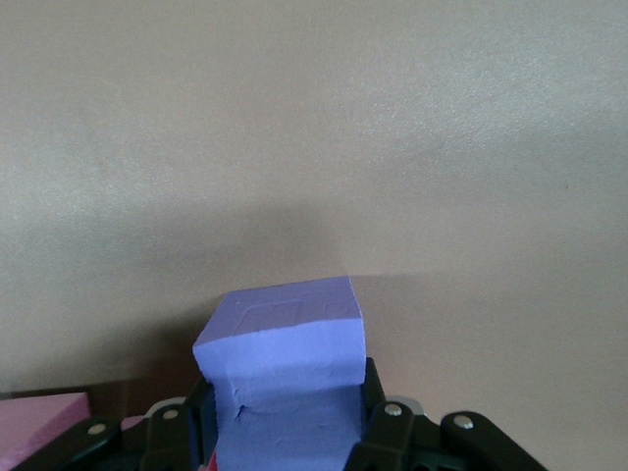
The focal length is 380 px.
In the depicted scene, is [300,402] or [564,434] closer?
[300,402]

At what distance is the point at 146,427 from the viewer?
115 mm

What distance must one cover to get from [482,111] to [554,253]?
0.251 feet

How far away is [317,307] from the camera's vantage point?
14.3cm

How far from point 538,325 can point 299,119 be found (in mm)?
154

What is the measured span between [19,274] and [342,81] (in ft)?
0.613

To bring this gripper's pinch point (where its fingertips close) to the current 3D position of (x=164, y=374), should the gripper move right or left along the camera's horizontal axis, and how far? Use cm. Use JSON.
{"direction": "left", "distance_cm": 6.8}

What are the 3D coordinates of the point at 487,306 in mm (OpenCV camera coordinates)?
(84, 34, 186)

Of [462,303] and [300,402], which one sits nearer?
[300,402]

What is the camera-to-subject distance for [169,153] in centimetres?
17.9

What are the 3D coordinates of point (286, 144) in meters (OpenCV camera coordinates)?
(-0.014, -0.043, 0.176)

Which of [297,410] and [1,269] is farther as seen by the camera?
[1,269]

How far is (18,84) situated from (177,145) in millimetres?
79

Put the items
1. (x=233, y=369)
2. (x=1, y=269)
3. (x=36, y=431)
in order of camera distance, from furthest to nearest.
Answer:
(x=1, y=269) > (x=36, y=431) > (x=233, y=369)

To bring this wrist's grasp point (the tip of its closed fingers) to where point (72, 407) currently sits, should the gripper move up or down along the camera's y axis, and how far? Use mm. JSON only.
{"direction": "down", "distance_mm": 24}

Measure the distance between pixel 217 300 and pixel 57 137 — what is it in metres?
0.109

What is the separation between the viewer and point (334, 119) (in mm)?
174

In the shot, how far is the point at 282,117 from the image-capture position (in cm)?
17.5

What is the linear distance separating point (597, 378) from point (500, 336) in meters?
0.055

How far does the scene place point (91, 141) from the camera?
0.588 ft

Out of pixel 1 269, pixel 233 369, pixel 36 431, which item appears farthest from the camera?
pixel 1 269

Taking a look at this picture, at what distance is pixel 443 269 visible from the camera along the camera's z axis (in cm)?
18.4

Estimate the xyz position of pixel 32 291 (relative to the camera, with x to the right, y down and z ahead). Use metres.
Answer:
(-0.145, 0.028, 0.192)

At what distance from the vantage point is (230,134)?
0.579 feet

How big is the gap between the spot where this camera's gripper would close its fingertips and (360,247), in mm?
66

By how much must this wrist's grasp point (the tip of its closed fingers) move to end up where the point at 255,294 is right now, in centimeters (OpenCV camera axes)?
(-1.7, -3.3, 1.2)

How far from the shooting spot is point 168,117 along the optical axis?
176 millimetres
